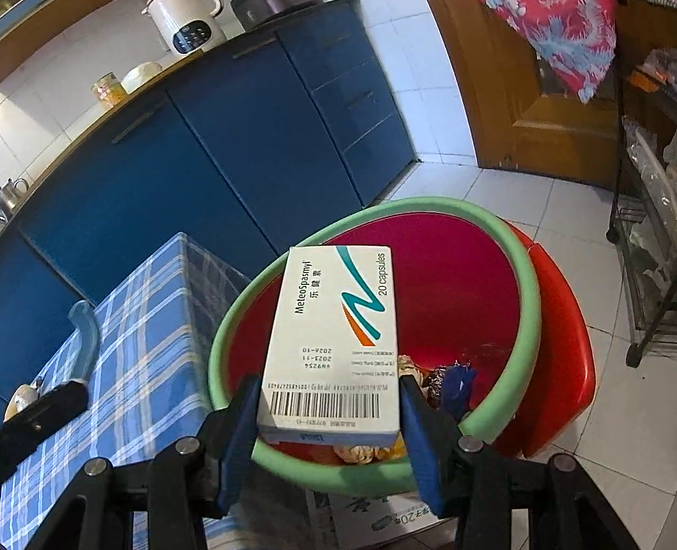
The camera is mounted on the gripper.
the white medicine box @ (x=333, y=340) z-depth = 11.9 cm
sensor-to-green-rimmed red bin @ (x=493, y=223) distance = 21.4 cm
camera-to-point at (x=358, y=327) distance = 12.3 cm
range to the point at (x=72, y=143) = 49.8 cm
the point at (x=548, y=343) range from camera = 22.0 cm
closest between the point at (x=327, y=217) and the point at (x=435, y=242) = the point at (x=435, y=242)
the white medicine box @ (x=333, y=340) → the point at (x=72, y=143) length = 76.2 cm
